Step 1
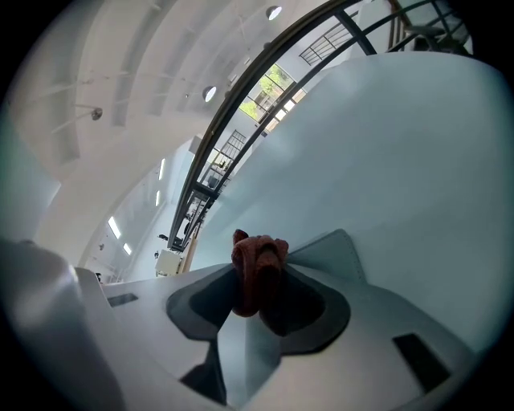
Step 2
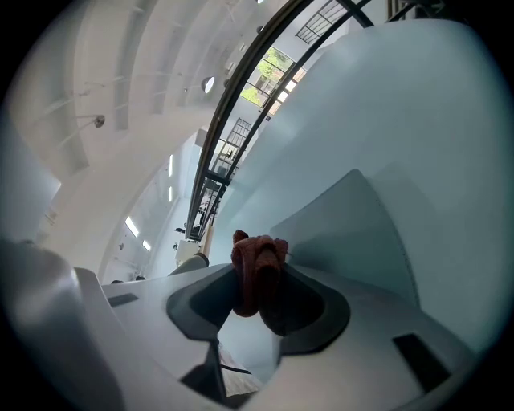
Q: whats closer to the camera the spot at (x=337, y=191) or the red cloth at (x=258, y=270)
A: the red cloth at (x=258, y=270)
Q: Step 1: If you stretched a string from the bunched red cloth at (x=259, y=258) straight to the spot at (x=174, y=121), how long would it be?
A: 534.4 cm
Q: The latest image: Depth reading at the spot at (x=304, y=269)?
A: 7.9 cm
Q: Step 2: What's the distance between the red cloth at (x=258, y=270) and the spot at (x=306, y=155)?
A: 19.0 cm
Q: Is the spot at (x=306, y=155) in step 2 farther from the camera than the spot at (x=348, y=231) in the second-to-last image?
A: yep
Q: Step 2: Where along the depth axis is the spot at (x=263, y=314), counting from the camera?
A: 8.2 cm
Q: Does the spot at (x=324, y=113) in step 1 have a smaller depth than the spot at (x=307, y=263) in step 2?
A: nope
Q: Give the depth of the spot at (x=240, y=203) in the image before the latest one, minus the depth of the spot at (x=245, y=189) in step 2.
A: -7.3 cm
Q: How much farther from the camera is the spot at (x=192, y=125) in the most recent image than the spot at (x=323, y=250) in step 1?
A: 357.5 cm
